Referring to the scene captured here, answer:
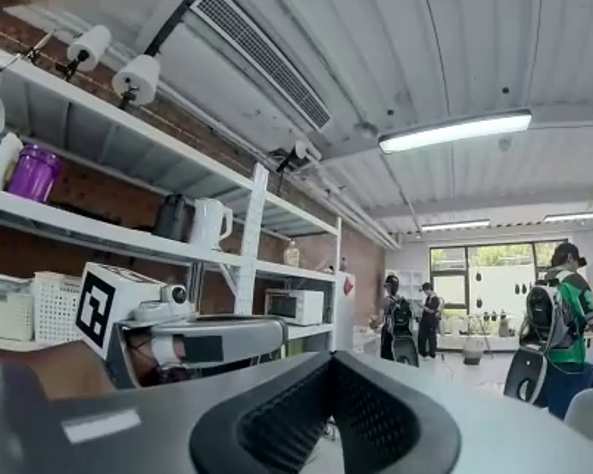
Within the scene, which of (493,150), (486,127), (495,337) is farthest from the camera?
(495,337)

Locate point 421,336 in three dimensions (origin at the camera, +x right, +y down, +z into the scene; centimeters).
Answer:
(251.8, 205.6, 384.6)

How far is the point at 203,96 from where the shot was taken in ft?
5.00

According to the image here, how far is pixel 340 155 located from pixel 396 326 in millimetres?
2026

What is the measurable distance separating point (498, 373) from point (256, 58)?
4.91 meters

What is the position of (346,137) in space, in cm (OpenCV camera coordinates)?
(51.4, -108.5, 227.2)

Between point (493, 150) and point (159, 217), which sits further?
point (493, 150)

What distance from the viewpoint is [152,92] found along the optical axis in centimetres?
91.3

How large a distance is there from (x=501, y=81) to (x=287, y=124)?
70.42 inches

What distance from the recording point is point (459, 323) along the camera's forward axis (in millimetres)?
3911

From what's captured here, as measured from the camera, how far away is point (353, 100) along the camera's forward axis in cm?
174.3

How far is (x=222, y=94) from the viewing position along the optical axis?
1.51 meters

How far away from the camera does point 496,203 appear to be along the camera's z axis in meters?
2.65

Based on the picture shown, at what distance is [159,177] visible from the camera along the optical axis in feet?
4.12

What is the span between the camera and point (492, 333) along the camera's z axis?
11.526 feet

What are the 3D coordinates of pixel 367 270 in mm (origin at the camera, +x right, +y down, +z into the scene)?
(1446, 683, 4395)

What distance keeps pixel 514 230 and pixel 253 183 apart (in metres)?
5.65

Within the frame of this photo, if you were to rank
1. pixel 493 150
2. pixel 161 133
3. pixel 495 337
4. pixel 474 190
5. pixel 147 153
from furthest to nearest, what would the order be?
1. pixel 495 337
2. pixel 474 190
3. pixel 493 150
4. pixel 147 153
5. pixel 161 133

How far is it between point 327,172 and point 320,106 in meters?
1.43

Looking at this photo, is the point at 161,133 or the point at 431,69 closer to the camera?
the point at 161,133

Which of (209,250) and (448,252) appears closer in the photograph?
(209,250)

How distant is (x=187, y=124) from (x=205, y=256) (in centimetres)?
128.5

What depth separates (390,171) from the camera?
2744 mm
